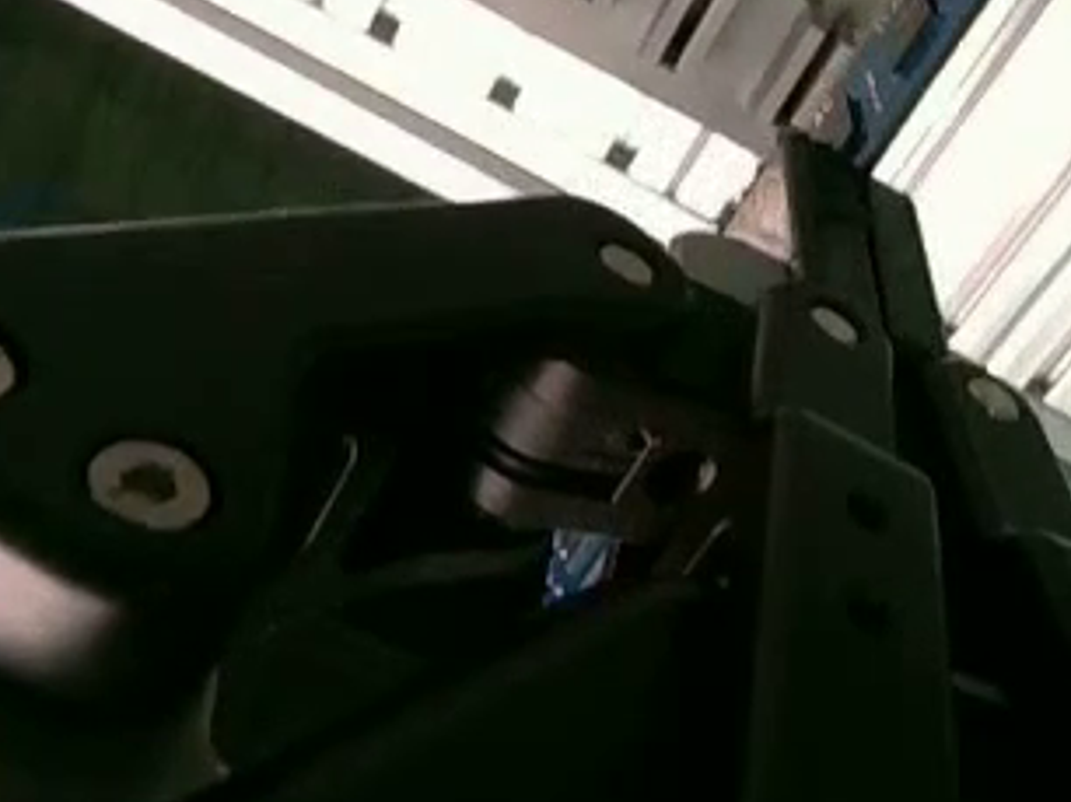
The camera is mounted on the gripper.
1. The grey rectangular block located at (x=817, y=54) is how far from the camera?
15.4in
